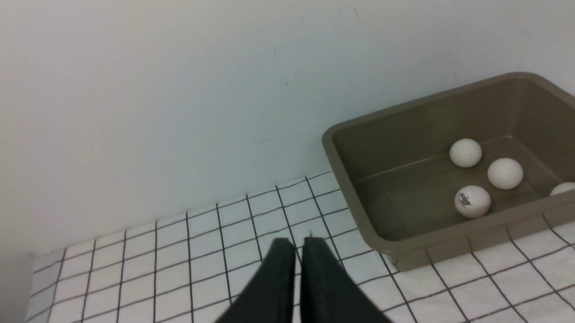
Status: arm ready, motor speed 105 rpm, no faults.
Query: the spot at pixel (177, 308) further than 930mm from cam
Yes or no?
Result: No
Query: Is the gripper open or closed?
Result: It isn't clear, as only a dark, blurry shape shows at the bottom edge of the photo.
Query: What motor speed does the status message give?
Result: 105 rpm
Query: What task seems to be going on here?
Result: It can't be told for sure, but it may involve picking up or placing white balls.
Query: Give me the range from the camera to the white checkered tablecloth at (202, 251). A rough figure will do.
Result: 556mm
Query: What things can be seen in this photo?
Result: A dark open box with white balls in it, a white surface with a black grid, a pale wall and a dark blurry shape at the bottom edge.
